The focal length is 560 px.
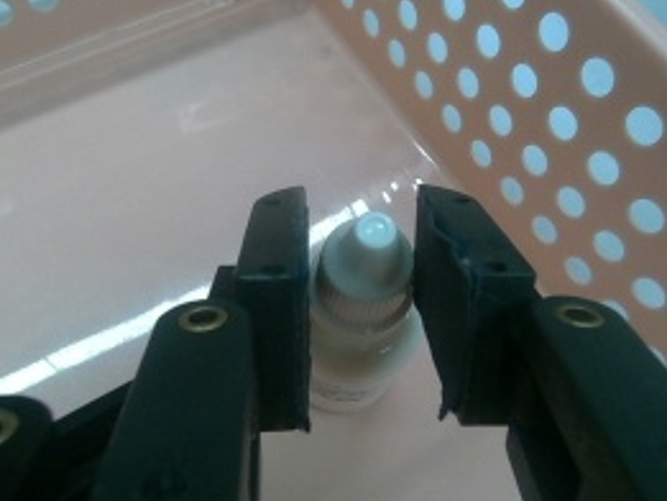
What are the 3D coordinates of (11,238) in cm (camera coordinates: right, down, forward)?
(-9.8, -0.3, 16.8)

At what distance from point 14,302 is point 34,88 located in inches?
3.00

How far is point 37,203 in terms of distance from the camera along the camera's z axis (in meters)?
0.173

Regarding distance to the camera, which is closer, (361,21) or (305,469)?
(305,469)

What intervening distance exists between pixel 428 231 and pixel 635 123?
0.191 feet

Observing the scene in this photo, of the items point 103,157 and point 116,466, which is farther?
point 103,157

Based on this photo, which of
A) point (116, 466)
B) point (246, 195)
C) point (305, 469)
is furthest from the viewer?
point (246, 195)

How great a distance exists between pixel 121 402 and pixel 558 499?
0.058 metres

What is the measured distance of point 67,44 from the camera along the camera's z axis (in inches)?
7.65

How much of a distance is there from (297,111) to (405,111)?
0.037 meters

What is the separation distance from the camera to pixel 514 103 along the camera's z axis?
149 millimetres

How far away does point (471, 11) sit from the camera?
147 millimetres

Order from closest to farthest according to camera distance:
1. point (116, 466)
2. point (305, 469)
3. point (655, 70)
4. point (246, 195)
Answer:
point (116, 466), point (655, 70), point (305, 469), point (246, 195)

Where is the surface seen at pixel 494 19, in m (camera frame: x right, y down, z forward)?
(0.041, -0.058, 0.142)

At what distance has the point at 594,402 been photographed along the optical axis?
0.199 feet

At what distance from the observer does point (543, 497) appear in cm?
7.1

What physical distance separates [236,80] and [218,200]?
4.8 centimetres

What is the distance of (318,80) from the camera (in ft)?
0.661

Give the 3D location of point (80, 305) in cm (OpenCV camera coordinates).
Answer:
(-7.4, 1.6, 16.1)

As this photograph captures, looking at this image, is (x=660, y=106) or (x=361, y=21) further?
(x=361, y=21)

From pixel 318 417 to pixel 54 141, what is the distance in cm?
12.3

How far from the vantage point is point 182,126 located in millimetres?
189

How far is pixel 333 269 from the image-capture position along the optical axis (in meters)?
0.101
